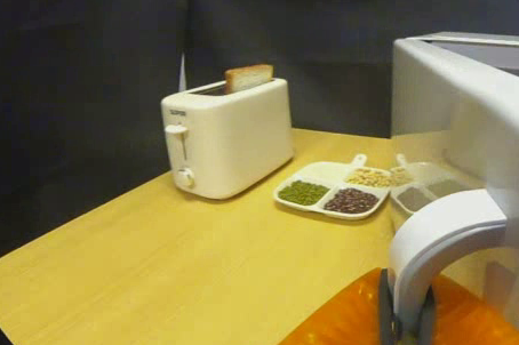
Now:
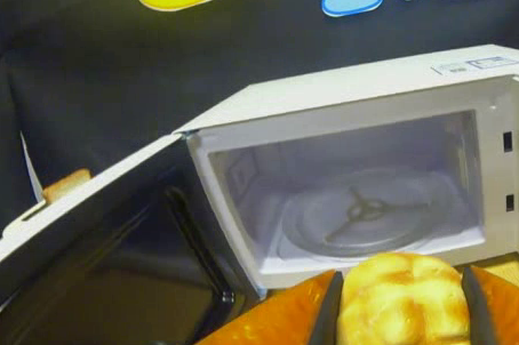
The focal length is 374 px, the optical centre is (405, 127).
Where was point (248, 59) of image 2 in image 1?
[440, 12]
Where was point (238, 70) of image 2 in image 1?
[429, 19]
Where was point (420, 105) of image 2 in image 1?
out of view
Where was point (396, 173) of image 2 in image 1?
out of view
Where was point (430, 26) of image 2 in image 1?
out of view
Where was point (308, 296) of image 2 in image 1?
moved
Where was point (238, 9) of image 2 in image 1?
out of view
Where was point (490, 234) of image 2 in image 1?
out of view
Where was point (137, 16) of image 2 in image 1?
out of view
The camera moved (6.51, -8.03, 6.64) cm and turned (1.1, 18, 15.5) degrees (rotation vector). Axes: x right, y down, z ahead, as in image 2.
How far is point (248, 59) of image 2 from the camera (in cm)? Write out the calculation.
In image 1: (440, 12)
Lens distortion: too large to triangulate
Depth by eye ≈ 63.4 cm
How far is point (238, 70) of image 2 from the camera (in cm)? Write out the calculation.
In image 1: (429, 19)
Lens distortion: too large to triangulate
Depth by eye ≈ 63.6 cm
